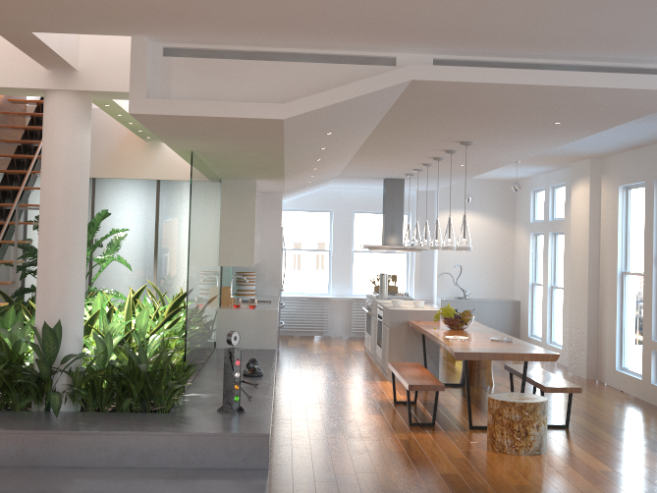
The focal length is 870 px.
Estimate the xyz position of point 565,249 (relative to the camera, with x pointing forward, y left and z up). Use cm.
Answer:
(1192, -326, -5)

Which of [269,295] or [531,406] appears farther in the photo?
[269,295]

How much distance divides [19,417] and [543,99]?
3.98 meters

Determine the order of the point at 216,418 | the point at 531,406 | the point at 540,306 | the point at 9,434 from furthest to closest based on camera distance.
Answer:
the point at 540,306 > the point at 531,406 > the point at 216,418 > the point at 9,434

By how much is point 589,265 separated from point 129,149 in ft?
18.8

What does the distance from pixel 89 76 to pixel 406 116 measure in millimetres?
2273

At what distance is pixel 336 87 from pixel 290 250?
10.1 meters

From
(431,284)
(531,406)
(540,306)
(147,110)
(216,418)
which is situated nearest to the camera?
(147,110)

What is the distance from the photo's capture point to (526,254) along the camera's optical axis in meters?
13.8

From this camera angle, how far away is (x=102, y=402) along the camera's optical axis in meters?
6.08

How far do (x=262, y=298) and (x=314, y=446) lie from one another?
5233 millimetres

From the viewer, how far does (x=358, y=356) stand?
12.2 m

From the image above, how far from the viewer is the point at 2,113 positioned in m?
9.06

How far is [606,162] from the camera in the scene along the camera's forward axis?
34.2 ft

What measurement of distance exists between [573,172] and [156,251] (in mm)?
5400

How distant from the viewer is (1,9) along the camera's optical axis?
14.5 ft

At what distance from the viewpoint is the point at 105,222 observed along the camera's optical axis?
10361 mm

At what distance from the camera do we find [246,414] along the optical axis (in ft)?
19.9

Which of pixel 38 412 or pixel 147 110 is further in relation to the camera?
pixel 38 412

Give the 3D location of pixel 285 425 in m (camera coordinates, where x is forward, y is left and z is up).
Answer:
(7.52, 0.37, -1.53)

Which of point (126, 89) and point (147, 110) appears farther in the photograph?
point (126, 89)

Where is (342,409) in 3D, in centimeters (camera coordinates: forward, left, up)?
(833, -13, -154)

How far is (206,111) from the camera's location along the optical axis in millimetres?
4952
